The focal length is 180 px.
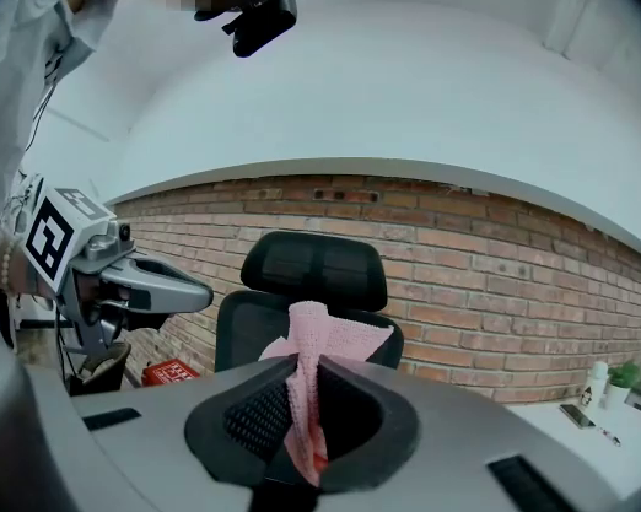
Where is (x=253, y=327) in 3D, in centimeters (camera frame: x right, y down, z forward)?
(-19.9, 21.4, 51.3)

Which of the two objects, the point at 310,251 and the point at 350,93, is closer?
the point at 310,251

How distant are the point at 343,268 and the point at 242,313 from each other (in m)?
0.334

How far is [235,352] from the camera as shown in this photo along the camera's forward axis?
0.476 metres

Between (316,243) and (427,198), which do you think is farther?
(427,198)

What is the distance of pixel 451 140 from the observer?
49.3cm

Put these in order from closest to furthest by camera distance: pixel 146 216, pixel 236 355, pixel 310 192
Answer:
pixel 236 355, pixel 310 192, pixel 146 216

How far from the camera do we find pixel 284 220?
751 millimetres

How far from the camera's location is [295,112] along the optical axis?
64.4 cm

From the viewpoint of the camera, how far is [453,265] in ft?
1.869

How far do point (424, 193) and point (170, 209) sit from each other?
1.419 metres

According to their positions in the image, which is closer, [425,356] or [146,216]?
[425,356]

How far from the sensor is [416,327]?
0.556 m

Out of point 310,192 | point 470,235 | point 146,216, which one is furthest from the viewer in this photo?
point 146,216

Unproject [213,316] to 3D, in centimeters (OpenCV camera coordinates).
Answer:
(-47.9, 27.1, 73.1)

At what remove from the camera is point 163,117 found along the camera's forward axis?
3.226 feet

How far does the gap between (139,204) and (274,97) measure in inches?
56.44

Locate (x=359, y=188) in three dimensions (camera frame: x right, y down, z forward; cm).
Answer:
(15.3, -26.5, 70.4)

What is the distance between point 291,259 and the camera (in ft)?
1.598

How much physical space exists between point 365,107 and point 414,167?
0.292 metres

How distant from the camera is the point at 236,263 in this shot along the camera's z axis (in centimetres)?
76.3

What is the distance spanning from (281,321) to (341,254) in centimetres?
26.8

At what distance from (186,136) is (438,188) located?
1341 mm
